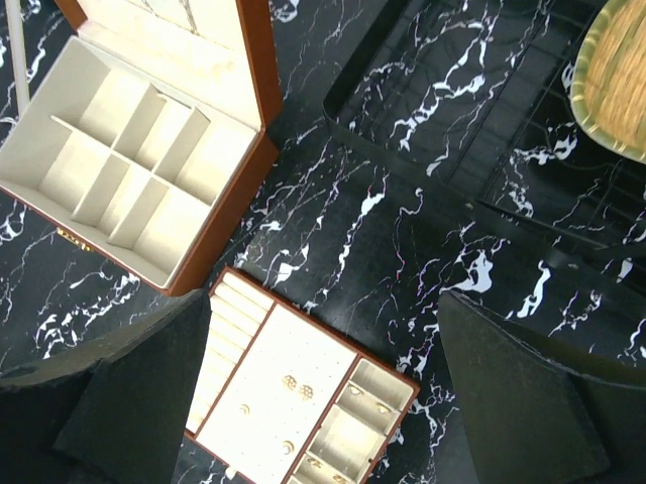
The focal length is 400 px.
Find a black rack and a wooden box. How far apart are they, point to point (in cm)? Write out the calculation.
Black rack: pixel (451, 91), depth: about 40.1 cm
Wooden box: pixel (139, 148), depth: about 42.7 cm
Offset across the image: about 33.5 cm
Depth offset = 42.7 - 40.1 = 2.6 cm
Straight-line distance = sqrt(offset across the image^2 + depth offset^2) = sqrt(33.5^2 + 2.6^2) = 33.6 cm
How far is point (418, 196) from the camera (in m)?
0.391
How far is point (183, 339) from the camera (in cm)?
12.1
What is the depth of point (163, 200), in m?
0.417
